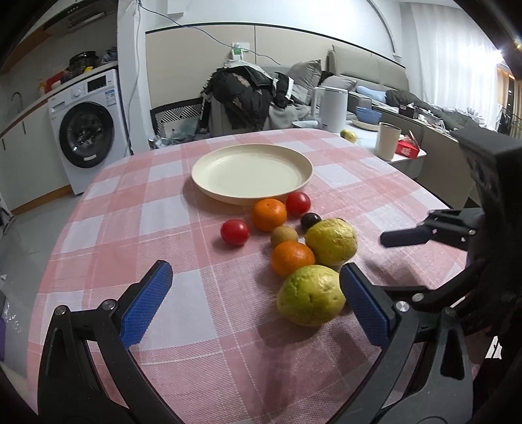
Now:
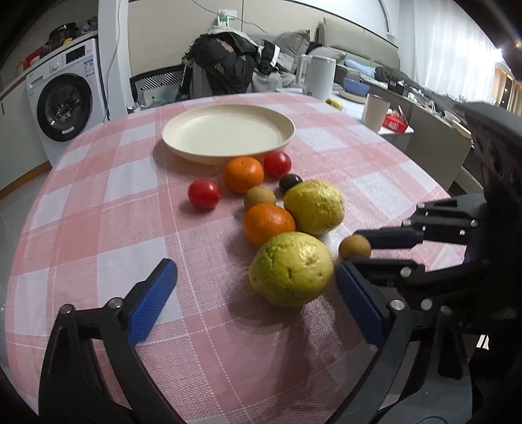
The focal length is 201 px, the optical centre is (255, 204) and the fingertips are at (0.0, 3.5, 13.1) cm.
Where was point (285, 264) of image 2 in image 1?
[307, 291]
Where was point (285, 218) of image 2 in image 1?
[307, 253]
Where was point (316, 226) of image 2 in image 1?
[333, 259]
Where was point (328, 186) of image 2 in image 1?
[343, 223]
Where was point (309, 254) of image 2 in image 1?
[326, 282]
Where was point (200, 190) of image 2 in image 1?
[232, 229]
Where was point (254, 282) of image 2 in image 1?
[282, 307]
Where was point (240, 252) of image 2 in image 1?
[268, 282]
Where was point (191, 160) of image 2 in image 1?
[221, 200]
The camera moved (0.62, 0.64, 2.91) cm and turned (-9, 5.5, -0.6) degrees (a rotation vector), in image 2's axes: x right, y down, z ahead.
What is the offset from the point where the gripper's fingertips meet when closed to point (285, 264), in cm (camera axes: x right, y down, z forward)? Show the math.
Match in image 1: (307, 291)
Lens distortion: small
Without the rotation = (307, 291) rotated by (9, -5.5, 0.6) degrees = (284, 255)
Shift in y = 255 - 264 = -9 px, too small to triangulate
Depth by eye ≈ 10.9 cm
Right of the camera ≈ 1.7 cm
Down from the camera ≈ 3.4 cm
Offset = (right, down, depth) - fingertips = (1.7, 3.4, 10.9) - (0.0, 3.5, 13.1) = (1.7, -0.1, -2.2) cm
Between the fingers? yes
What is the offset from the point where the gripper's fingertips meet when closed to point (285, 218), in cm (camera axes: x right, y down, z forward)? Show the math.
Match in image 1: (307, 253)
Lens distortion: small
Without the rotation = (307, 253) rotated by (9, -5.5, 0.6) degrees = (285, 220)
Shift in y = 220 - 218 = 2 px, too small to triangulate
Depth by eye ≈ 15.2 cm
Right of the camera = (x - centre x) · depth / focal length = (285 - 255) · 15.2 / 201 = 2.3 cm
Down from the camera = (y - centre y) · depth / focal length = (218 - 204) · 15.2 / 201 = 1.1 cm
Offset = (right, down, depth) - fingertips = (2.3, 1.1, 15.2) - (0.0, 3.5, 13.1) = (2.3, -2.4, 2.1) cm
Between the fingers? no
